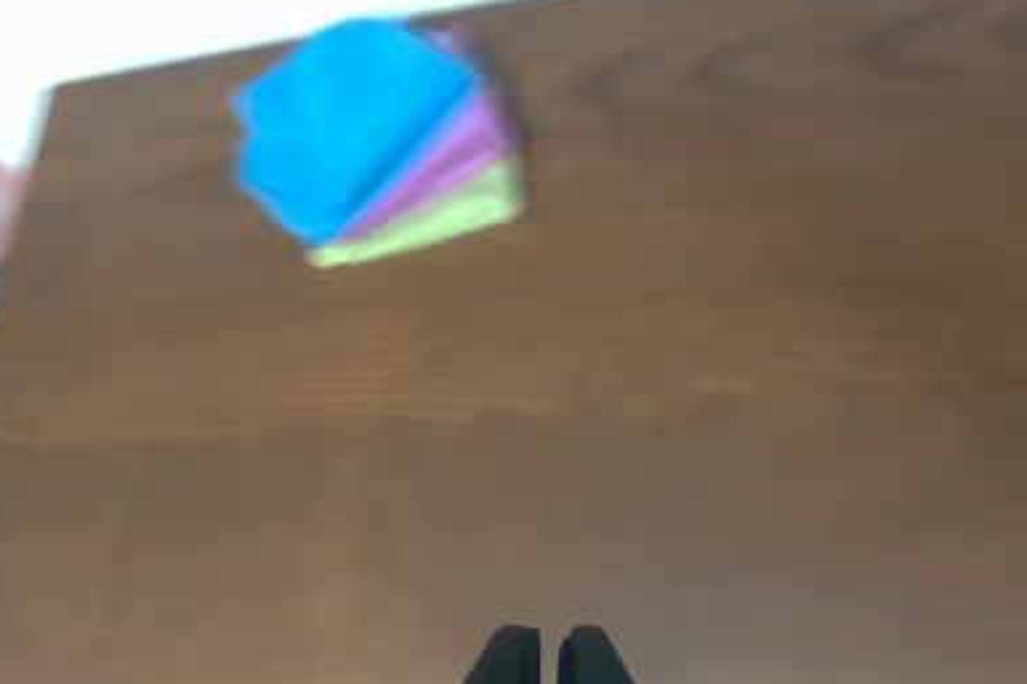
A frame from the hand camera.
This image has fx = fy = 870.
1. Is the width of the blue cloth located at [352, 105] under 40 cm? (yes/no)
Yes
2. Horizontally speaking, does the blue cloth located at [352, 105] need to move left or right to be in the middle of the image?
Right
